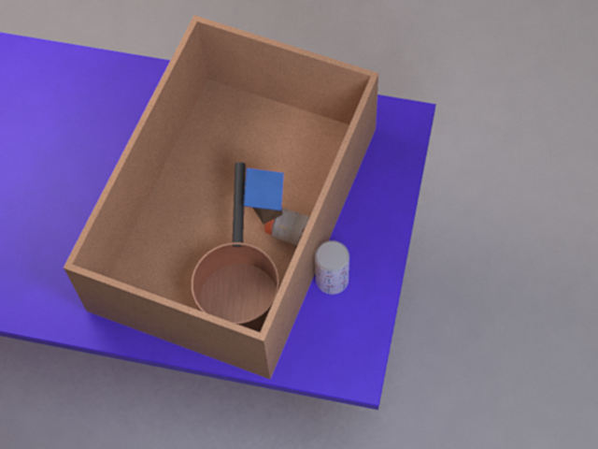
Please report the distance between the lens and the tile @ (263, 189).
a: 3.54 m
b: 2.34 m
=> b
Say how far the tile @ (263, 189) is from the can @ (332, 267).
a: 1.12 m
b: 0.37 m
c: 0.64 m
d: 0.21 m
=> d
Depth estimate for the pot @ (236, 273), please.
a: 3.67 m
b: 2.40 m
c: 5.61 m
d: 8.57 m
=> b
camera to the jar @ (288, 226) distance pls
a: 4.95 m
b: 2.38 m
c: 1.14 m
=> b
